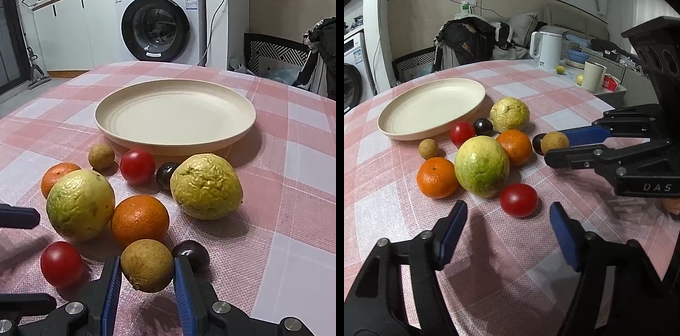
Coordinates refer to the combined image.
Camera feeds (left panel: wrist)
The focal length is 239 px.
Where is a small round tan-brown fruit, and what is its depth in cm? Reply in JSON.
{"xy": [146, 264], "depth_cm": 10.8}
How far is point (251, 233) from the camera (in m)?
0.168
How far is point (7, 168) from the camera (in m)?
0.260
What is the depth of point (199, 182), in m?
0.153
